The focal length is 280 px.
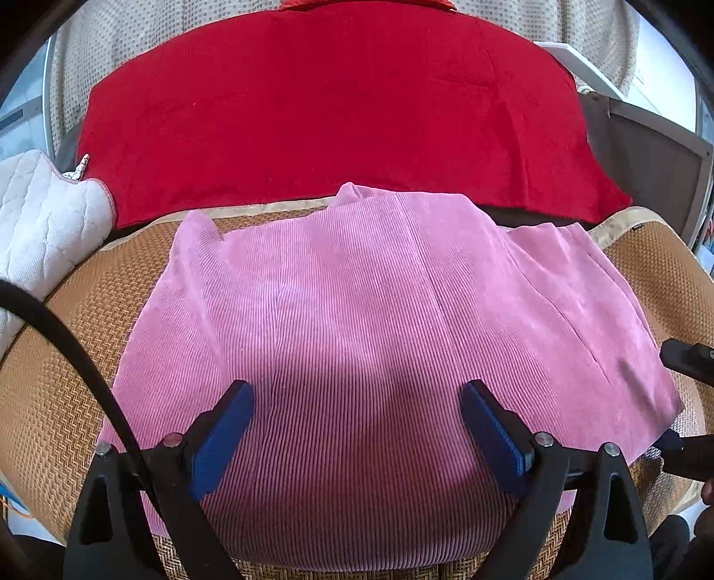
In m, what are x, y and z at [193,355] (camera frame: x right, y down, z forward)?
(-0.086, 0.027, 0.123)

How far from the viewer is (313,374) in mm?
122

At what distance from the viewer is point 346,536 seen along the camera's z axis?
0.244 ft

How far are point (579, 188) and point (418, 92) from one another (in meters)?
0.38

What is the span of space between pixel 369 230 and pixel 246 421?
141 mm

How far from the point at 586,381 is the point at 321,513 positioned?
153mm

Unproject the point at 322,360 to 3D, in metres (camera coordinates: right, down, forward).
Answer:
(-0.016, 0.027, 0.126)

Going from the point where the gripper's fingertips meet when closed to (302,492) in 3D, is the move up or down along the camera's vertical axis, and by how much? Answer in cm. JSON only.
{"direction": "down", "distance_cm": 3.9}

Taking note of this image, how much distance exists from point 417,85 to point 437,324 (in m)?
0.41

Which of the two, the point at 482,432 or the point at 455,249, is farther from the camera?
the point at 455,249

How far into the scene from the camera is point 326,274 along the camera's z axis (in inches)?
6.61

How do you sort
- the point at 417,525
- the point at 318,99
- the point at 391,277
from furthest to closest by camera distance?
the point at 318,99, the point at 391,277, the point at 417,525

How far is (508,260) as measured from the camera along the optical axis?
179mm

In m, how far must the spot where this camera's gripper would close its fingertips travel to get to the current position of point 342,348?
0.01

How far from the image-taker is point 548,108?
333mm

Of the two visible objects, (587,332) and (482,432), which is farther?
(587,332)

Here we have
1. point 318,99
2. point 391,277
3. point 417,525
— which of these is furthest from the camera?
point 318,99

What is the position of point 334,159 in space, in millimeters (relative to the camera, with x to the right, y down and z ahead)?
(-36, -220, 377)

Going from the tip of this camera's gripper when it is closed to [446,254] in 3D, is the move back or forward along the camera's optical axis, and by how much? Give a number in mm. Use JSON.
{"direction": "forward", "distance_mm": 41}

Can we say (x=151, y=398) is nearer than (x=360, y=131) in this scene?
Yes

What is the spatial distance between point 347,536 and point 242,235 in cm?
21.2

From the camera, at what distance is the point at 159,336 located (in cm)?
12.5

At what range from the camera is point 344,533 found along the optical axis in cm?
7.5

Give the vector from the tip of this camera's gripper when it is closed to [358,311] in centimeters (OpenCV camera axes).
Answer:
(0.1, -3.0, 1.9)

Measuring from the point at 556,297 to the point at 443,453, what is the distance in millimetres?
136

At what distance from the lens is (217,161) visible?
1.185ft

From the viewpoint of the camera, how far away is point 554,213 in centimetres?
40.5
